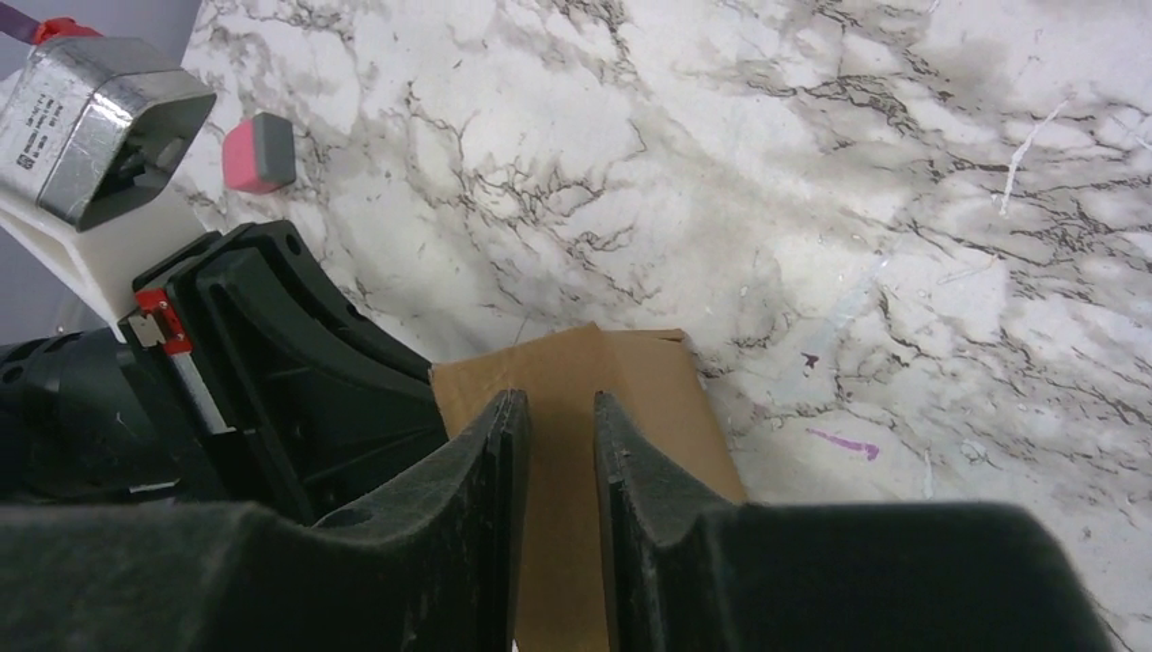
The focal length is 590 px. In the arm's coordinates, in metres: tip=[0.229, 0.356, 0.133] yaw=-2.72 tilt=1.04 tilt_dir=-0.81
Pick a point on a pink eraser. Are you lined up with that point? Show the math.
Pink eraser: pixel (257, 143)
Spot straight below the gripper: (575, 403)
Gap right in the picture ~ -0.280 m
Gap up in the picture ~ 0.155 m
Picture right, in the arm's axes = (cos(yaw), sin(yaw)) = (cos(-2.72), sin(-2.72)) = (-0.912, -0.409)
Picture up, in the arm's axes = (-sin(yaw), cos(yaw)) = (0.409, -0.912)
Move = gap right * picture right + gap up * picture up = -0.280 * (-0.912, -0.409) + 0.155 * (0.409, -0.912) = (0.319, -0.027) m
Goal = tip + move = (0.229, 0.356) + (0.319, -0.027) = (0.548, 0.329) m
Length of the move = sqrt(0.319**2 + (-0.027)**2) = 0.320 m
Lined up (within 0.02 m)? 0.320 >= 0.02, so no
